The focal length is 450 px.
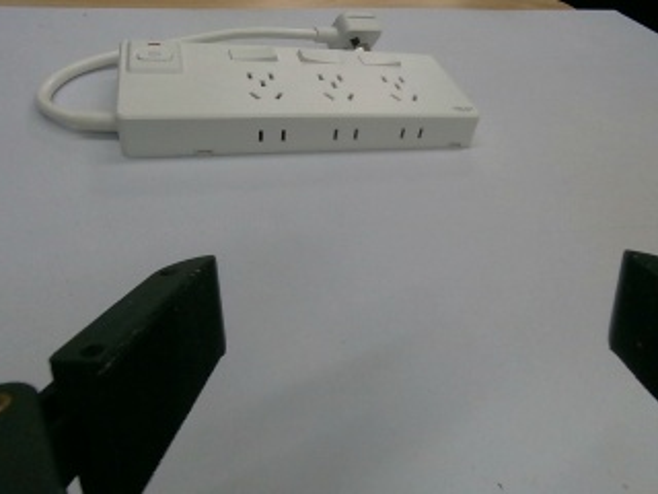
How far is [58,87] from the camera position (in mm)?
278

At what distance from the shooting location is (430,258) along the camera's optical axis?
225mm

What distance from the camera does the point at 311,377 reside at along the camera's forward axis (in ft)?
0.568

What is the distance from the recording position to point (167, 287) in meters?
0.083

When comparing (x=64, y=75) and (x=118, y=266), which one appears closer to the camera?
(x=118, y=266)

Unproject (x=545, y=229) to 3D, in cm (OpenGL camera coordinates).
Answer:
(12.8, 1.0, -25.2)

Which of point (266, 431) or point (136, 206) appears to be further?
point (136, 206)

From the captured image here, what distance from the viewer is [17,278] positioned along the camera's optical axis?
189 mm

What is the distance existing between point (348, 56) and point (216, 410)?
0.250 m

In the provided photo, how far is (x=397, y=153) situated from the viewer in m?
0.285

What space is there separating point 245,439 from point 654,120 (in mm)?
433

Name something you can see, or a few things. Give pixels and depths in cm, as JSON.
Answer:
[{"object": "strip", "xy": [293, 97], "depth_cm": 26.4}]

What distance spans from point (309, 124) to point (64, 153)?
12.8 centimetres

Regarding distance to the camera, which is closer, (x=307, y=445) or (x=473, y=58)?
(x=307, y=445)

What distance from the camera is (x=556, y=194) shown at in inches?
10.91

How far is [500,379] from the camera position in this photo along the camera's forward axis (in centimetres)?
18.1

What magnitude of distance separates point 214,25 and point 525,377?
13.78 inches

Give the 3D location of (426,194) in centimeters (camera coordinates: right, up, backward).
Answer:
(5.8, 3.1, -25.9)
